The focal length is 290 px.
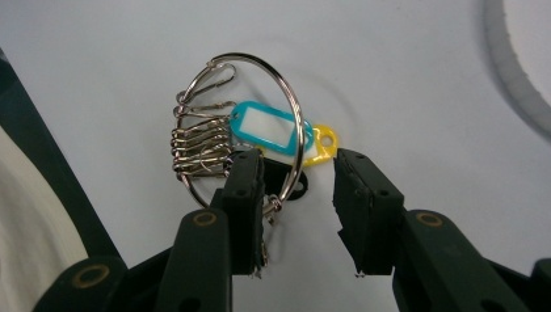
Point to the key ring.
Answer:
(251, 127)

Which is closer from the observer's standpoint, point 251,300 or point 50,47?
point 251,300

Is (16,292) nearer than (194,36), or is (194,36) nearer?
(194,36)

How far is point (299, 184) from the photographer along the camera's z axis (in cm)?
15.8

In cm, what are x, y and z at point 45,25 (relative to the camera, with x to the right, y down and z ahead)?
(-16.5, -9.4, 20.2)

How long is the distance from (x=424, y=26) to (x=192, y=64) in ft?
0.446

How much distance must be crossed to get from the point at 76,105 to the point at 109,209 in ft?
0.248

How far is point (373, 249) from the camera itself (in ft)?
0.256

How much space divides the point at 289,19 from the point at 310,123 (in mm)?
65

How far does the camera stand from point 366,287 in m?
0.155

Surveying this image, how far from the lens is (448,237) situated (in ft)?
0.210

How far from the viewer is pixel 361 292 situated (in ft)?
0.509

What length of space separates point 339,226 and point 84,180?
6.71 inches

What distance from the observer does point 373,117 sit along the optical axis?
6.17 inches

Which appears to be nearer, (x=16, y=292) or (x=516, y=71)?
(x=516, y=71)

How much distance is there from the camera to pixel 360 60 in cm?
15.9

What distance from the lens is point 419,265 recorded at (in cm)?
6.1

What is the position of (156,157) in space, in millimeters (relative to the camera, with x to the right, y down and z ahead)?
(-76, 1, 182)
